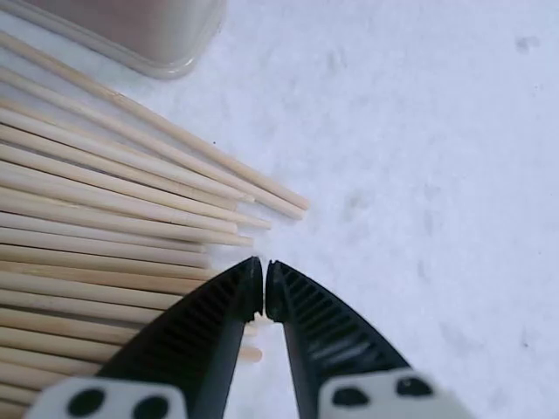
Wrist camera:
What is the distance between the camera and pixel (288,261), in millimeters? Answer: 181 millimeters.
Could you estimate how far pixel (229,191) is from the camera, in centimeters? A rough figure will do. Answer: 18 centimeters.
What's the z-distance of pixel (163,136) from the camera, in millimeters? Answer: 184 millimeters.
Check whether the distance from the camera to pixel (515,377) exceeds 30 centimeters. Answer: No.
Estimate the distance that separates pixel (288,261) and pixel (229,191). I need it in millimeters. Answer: 43 millimeters.
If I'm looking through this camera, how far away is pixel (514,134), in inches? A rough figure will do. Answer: 10 inches.
